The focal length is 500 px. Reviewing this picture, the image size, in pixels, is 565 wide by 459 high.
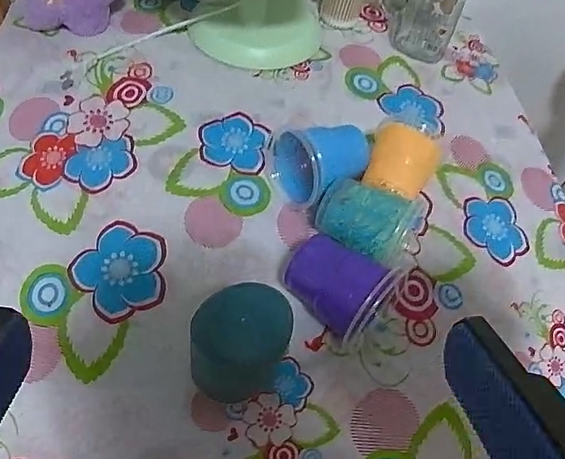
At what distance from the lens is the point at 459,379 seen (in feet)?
0.364

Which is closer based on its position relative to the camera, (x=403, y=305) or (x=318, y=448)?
(x=318, y=448)

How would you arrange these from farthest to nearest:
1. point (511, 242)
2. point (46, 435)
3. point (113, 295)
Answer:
point (511, 242), point (113, 295), point (46, 435)

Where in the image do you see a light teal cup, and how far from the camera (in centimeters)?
(365,213), 41.4 centimeters

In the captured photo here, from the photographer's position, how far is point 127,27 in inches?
23.35

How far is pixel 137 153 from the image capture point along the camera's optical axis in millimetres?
485

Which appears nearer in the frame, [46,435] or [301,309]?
[46,435]

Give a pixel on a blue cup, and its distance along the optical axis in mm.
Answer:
(320, 160), 426 mm

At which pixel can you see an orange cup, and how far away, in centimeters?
(401, 160), 45.0 centimeters

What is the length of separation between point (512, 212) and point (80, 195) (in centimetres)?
45.3

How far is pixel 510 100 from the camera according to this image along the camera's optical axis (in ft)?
2.032

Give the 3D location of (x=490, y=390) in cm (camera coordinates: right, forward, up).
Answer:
(4.4, 9.6, -3.5)

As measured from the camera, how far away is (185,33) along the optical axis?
0.597 m

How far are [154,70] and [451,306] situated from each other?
0.418m

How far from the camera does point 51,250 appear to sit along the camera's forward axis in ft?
1.354

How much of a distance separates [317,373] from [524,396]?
322 mm

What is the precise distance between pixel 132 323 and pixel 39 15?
0.425 metres

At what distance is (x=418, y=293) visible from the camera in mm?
445

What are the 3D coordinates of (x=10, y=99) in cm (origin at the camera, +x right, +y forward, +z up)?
(-31.3, 49.8, 14.4)

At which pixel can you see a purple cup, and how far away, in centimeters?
[336,286], 37.3 centimeters

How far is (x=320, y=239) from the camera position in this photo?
1.311 ft
